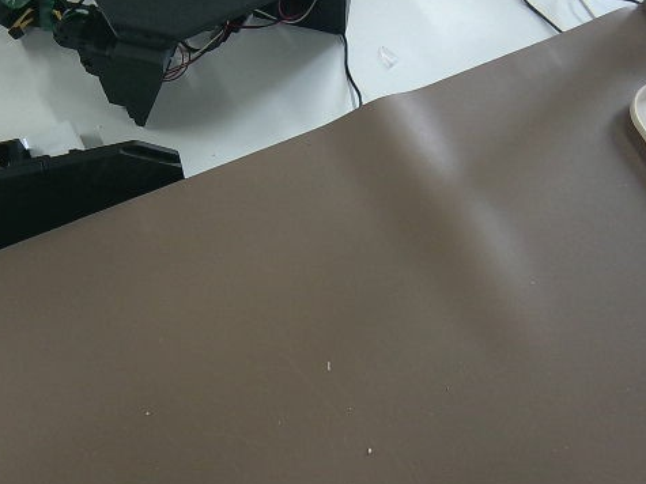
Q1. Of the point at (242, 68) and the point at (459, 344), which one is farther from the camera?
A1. point at (242, 68)

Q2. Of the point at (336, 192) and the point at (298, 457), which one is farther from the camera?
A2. point at (336, 192)

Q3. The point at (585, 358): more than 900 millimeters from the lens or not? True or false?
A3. False.

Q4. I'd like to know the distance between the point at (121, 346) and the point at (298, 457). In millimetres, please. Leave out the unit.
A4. 166

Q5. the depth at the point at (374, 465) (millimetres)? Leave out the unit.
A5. 485

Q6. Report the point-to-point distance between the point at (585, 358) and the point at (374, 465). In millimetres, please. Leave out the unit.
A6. 199

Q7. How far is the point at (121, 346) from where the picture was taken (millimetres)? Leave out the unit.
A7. 499

